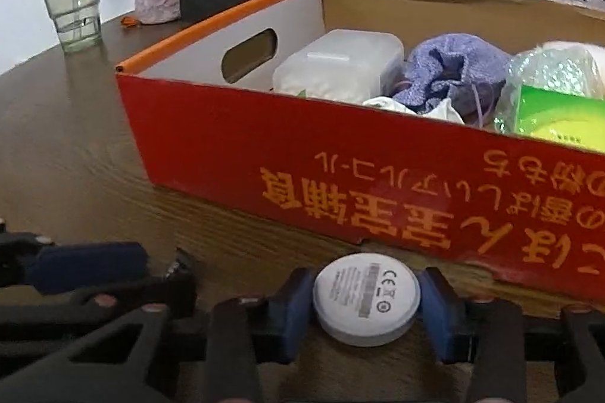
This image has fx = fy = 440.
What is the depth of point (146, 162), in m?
0.222
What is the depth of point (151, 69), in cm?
21.2
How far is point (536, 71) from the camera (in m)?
0.224
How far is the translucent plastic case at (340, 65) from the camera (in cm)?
29.0
